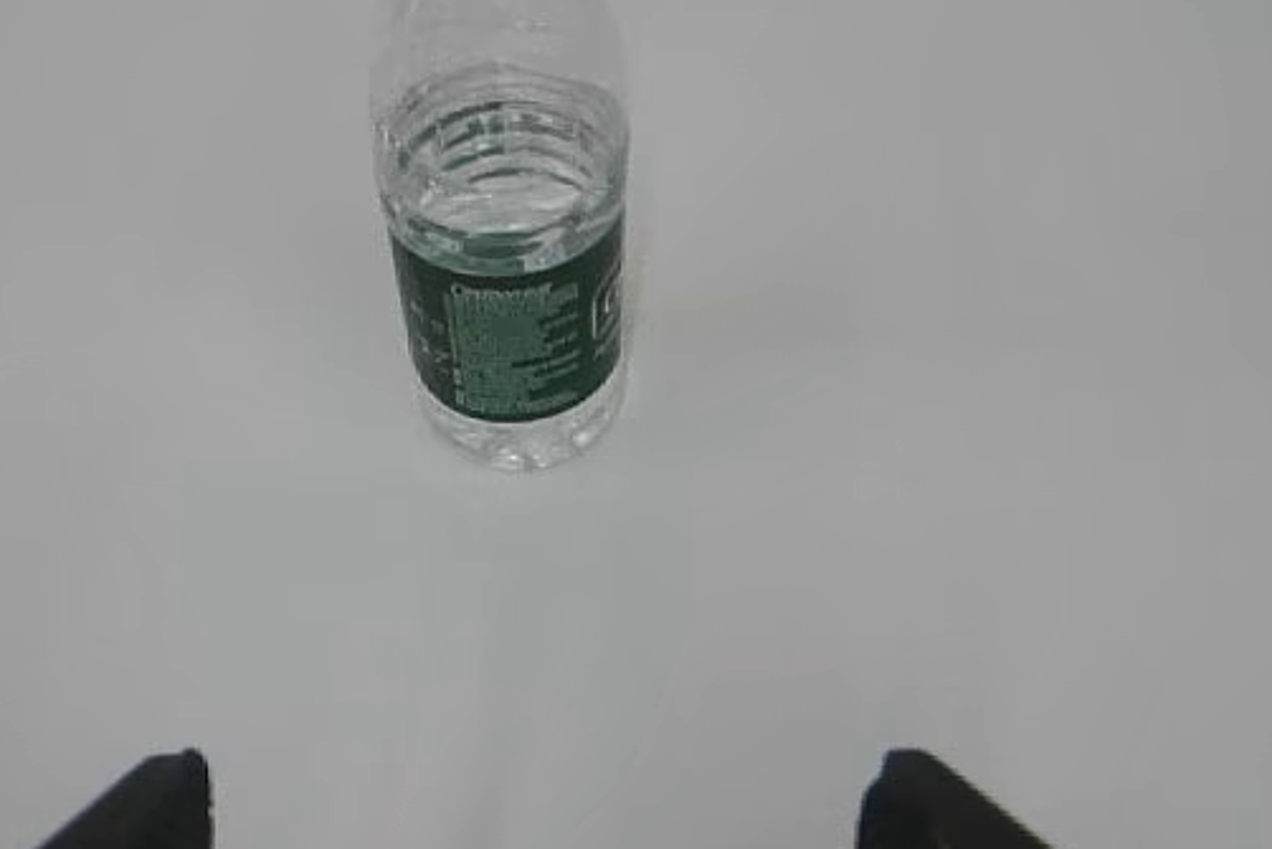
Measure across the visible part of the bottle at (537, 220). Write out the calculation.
True span ~ 5.6 cm
Edges: (383, 220), (627, 220)
Apparent span = 627 - 383 = 244 px
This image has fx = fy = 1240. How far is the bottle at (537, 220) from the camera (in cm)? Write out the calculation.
Depth = focal length * true span / apparent span = 1240 * 5.6 / 244 = 28.5 cm
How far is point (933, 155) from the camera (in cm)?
41.3
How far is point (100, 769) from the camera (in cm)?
30.1
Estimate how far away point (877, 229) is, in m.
0.396
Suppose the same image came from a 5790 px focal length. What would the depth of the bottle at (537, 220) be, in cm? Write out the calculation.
Depth = focal length * true span / apparent span = 5790 * 5.6 / 244 = 132.9 cm
